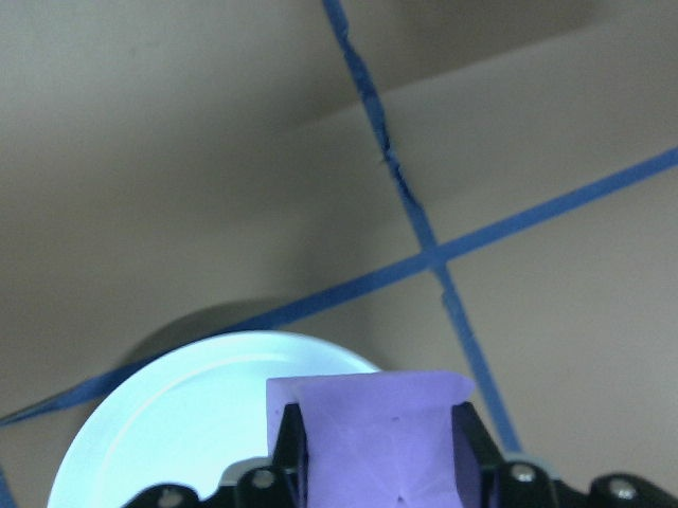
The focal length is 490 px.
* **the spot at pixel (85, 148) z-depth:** 10 in
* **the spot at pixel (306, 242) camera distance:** 10 in
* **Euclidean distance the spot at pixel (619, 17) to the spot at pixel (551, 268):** 6 in
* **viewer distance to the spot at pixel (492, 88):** 11 in
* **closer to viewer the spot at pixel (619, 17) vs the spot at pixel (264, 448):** The spot at pixel (264, 448)
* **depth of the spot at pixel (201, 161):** 10 in
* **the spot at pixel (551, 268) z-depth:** 11 in
